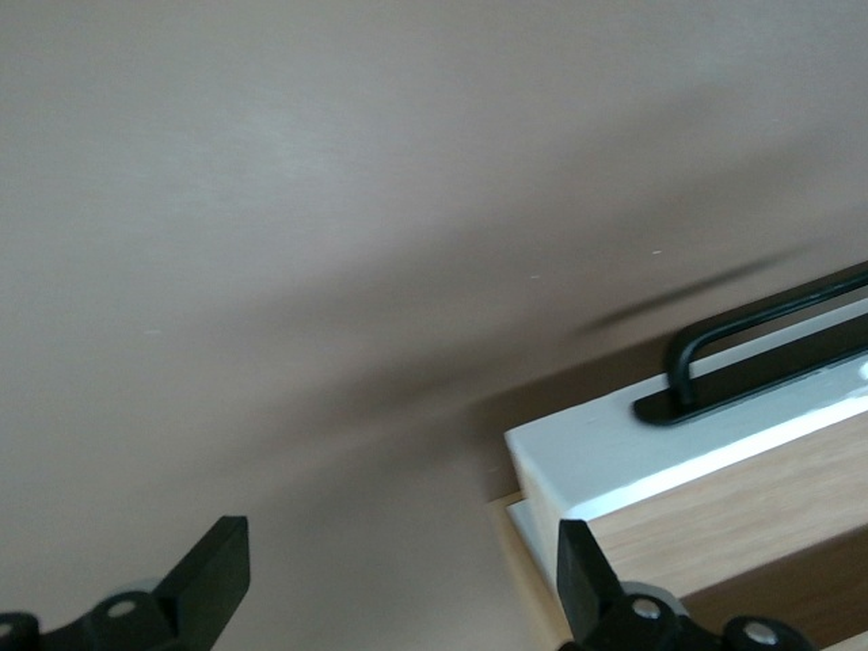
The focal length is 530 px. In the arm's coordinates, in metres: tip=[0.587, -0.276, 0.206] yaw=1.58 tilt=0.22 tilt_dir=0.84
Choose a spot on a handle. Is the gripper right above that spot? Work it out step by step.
Handle: at (809, 353)
Where the gripper would land: (373, 350)
Gap right in the picture ≈ 0.205 m
Gap up in the picture ≈ 0.026 m
Picture right, in the arm's axes = (cos(yaw), sin(yaw)) = (cos(1.58), sin(1.58)) = (-0.009, 1.000)
Picture up, in the arm's axes = (-sin(yaw), cos(yaw)) = (-1.000, -0.009)
Move = gap right × picture right + gap up × picture up = 0.205 × (-0.009, 1.000) + 0.026 × (-1.000, -0.009) = (-0.028, 0.205) m
Target = tip + move = (0.587, -0.276) + (-0.028, 0.205) = (0.559, -0.071) m
Length of the move = √((-0.028)² + 0.205²) = 0.207 m
Lined up (within 0.02 m)? 0.207 ≥ 0.02, so no
